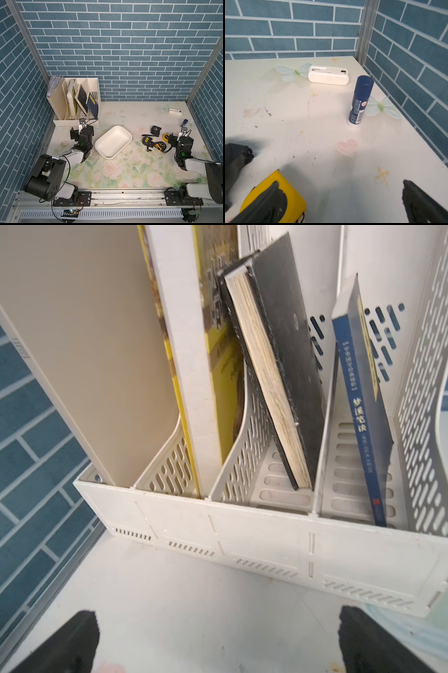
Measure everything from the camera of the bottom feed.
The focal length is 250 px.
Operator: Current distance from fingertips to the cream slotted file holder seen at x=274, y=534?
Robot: 10.7 cm
